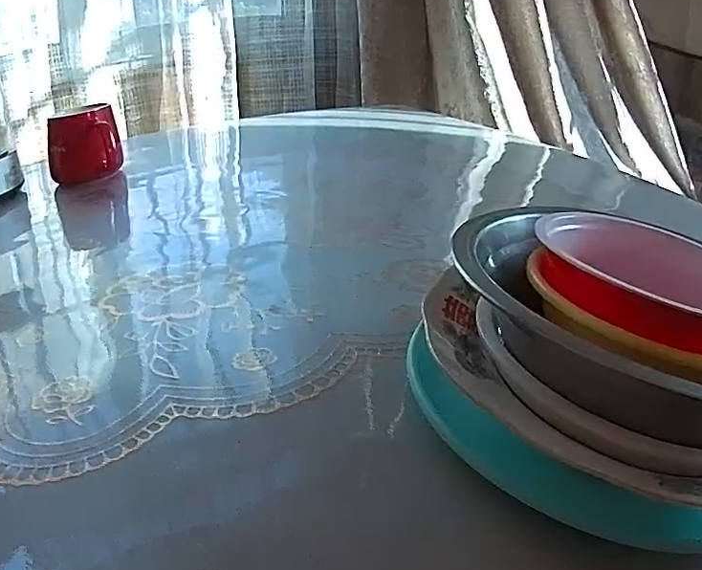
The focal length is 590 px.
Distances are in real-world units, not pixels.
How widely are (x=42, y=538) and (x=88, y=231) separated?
0.352 metres

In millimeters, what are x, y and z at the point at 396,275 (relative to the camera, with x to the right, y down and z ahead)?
(29, -6, 380)

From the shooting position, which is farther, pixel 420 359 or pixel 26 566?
pixel 420 359

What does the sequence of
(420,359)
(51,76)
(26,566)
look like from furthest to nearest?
(51,76)
(420,359)
(26,566)

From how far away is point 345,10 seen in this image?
1.208 m

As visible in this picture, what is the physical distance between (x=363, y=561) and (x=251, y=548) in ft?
0.126

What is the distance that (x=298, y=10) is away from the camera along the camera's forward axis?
1.222 meters

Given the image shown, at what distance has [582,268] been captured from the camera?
20.3cm

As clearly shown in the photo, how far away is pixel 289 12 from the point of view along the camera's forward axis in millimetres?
1216

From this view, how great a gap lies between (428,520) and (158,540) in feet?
0.315

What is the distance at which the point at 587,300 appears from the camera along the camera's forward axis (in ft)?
0.671

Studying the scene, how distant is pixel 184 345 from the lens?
298 millimetres

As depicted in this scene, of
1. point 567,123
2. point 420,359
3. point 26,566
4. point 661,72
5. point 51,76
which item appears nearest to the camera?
point 26,566

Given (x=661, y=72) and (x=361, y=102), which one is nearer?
(x=361, y=102)

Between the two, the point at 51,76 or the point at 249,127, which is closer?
the point at 249,127

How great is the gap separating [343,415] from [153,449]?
8.2 centimetres

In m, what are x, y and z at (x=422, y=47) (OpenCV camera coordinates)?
(0.155, -0.537, 1.229)

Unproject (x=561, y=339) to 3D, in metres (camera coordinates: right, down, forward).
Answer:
(0.063, 0.014, 0.169)

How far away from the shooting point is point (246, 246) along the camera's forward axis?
42.8 cm

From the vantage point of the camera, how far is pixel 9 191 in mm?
613

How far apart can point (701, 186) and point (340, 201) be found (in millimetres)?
2090

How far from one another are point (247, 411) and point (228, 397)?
15 millimetres

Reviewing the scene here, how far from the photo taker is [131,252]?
0.426 meters
